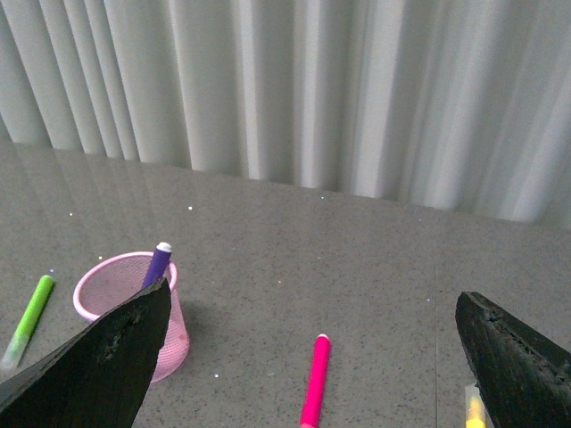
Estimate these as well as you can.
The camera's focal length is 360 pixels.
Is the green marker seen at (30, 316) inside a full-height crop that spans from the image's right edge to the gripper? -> no
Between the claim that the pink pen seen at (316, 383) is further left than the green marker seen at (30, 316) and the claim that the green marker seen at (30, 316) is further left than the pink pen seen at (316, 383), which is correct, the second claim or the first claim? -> the second claim
